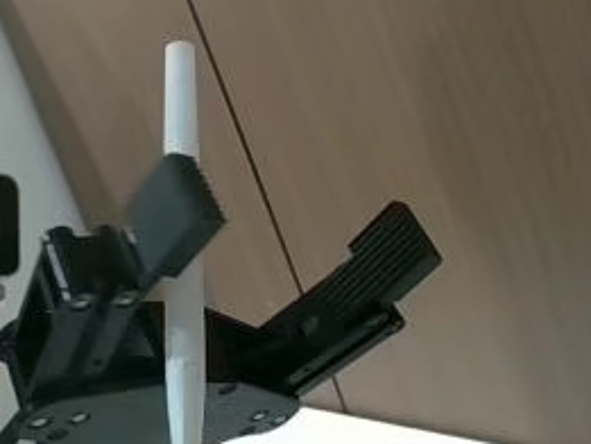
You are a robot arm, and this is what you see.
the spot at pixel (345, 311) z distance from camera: 24 cm
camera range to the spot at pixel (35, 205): 91 cm
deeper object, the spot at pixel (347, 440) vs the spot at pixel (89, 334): the spot at pixel (347, 440)
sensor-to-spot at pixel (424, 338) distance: 63 cm
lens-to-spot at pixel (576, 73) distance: 46 cm
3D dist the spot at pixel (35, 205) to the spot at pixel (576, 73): 61 cm
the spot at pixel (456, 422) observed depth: 64 cm
